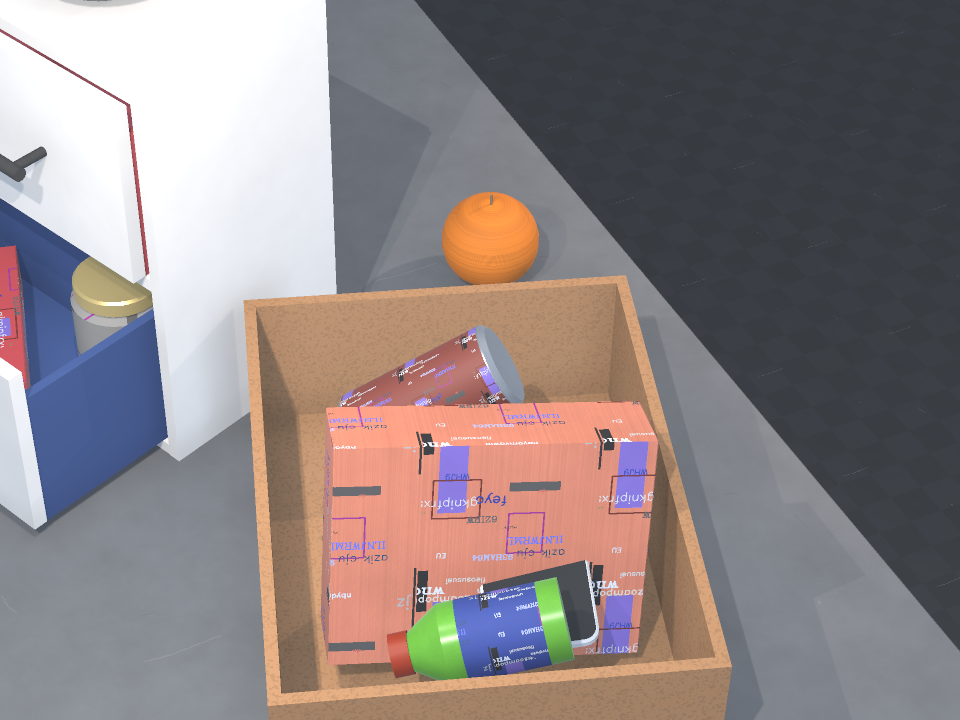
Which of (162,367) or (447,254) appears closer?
(162,367)

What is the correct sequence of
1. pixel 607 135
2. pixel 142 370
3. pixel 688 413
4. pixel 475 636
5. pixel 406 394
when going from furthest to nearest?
pixel 607 135 → pixel 688 413 → pixel 142 370 → pixel 406 394 → pixel 475 636

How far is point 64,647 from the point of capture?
5.023 ft

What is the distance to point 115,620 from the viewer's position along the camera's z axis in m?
1.55

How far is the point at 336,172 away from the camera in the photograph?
1.96m

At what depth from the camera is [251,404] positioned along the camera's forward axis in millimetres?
1550

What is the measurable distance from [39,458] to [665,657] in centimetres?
48.3

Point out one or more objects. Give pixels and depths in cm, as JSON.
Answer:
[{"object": "bottle", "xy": [486, 635], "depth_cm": 138.6}]

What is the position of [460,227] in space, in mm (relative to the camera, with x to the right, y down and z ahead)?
(-17, -112, 1797)

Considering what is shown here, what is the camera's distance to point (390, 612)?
146.4cm

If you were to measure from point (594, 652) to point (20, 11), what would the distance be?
0.62m

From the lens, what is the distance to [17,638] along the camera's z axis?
1537mm

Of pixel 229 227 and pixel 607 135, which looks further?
pixel 607 135

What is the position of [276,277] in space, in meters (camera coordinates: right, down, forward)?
(-0.160, -0.065, 1.662)

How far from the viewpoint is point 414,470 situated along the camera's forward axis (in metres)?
1.42

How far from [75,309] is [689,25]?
1854 mm

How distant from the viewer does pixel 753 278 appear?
9.293 ft

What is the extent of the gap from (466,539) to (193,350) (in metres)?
0.30
